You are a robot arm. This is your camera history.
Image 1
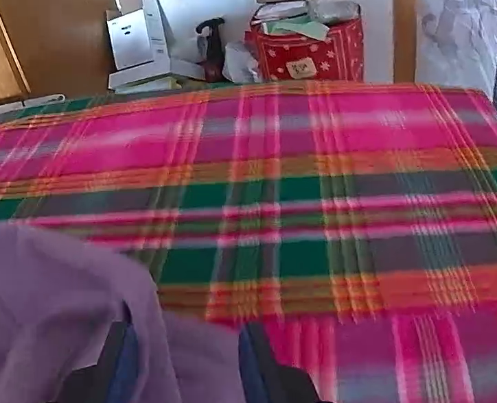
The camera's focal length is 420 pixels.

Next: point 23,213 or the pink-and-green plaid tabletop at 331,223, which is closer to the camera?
pink-and-green plaid tabletop at 331,223
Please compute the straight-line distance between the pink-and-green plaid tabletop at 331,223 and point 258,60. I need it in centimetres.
95.4
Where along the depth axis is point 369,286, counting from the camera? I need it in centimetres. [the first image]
26.7
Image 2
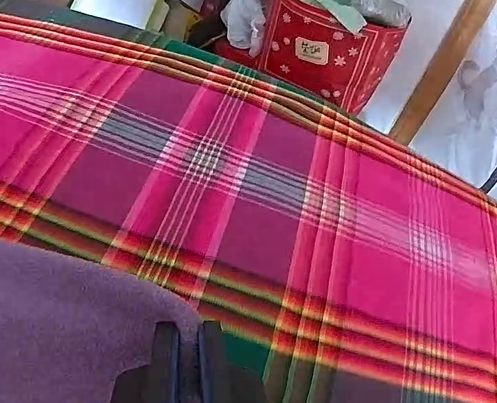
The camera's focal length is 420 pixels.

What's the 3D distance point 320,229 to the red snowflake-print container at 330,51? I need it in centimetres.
73.6
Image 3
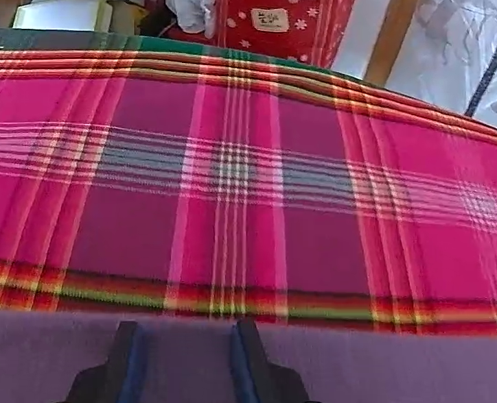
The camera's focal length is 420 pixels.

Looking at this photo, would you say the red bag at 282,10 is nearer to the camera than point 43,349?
no
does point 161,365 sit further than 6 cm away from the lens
yes
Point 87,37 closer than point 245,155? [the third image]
no
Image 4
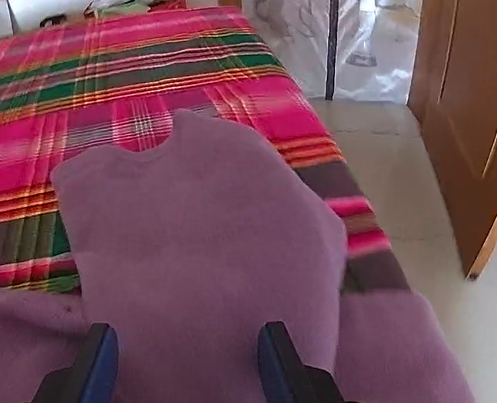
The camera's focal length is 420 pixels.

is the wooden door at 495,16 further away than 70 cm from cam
yes
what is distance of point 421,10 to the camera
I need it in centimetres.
156.5
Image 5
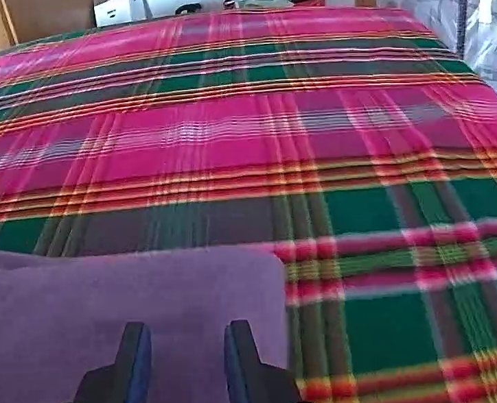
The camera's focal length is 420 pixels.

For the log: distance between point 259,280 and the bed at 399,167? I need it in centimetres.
14.1
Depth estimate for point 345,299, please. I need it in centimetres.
18.0
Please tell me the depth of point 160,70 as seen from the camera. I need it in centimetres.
42.1
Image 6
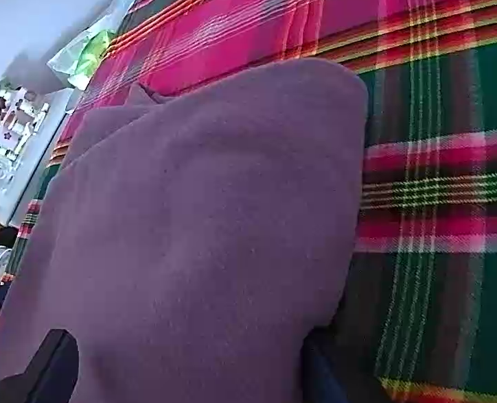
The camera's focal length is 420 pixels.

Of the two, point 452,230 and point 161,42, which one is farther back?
point 161,42
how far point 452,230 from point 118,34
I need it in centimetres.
42.9
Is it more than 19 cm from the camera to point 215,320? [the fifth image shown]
no
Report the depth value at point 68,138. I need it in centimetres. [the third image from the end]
29.0
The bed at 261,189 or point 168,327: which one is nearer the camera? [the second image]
point 168,327
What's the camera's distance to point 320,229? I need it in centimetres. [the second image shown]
20.3
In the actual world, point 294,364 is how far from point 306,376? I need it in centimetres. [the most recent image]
0.5
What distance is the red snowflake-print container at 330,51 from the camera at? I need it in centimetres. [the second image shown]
84.4
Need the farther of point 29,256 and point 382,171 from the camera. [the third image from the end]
point 382,171
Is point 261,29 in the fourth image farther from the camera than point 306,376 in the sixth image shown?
yes
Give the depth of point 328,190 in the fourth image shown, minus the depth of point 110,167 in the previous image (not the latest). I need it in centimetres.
-3.9
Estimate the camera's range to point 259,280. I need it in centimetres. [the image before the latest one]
15.8
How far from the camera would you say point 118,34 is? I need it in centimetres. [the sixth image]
43.6
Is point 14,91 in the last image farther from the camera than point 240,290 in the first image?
yes
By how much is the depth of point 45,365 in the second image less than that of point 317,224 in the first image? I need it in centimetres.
19.7
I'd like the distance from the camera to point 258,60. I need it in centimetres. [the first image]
117.1
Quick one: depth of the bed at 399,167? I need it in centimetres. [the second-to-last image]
25.3
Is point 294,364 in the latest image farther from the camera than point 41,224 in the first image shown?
no
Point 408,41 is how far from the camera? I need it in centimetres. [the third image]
126.2
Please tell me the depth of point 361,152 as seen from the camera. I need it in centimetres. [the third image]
20.6
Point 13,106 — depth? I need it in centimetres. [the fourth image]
33.9
